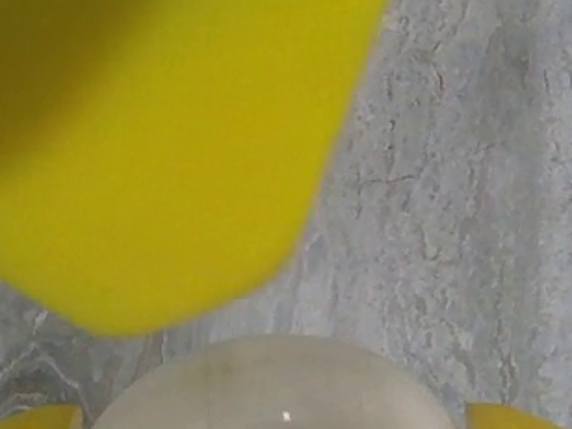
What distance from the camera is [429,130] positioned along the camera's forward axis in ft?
0.774

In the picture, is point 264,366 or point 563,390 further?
point 563,390

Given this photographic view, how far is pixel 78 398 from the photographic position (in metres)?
0.255

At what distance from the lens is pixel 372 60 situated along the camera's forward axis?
0.805 feet

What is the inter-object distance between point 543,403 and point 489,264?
4.2cm

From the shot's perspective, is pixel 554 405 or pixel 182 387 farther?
pixel 554 405

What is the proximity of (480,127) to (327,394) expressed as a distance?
0.170 meters

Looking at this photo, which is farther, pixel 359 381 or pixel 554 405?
pixel 554 405

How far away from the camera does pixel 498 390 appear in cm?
21.7

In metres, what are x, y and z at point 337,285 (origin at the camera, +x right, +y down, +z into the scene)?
(0.016, 0.022, 0.236)

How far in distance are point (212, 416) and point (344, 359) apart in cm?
1.6

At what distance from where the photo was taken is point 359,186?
0.239 metres

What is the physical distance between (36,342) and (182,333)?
0.058 m

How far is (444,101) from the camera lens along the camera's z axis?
236 millimetres

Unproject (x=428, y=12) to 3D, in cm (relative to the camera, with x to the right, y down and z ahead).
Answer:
(4.7, -6.8, 24.3)

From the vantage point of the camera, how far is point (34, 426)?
0.084m

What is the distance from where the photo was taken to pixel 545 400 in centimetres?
21.2

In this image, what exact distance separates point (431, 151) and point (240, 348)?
0.535 feet

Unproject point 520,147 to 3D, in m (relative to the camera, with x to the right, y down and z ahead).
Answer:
(0.072, -0.021, 0.227)

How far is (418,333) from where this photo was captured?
22.6 cm

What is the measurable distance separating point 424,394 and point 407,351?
14.7 cm
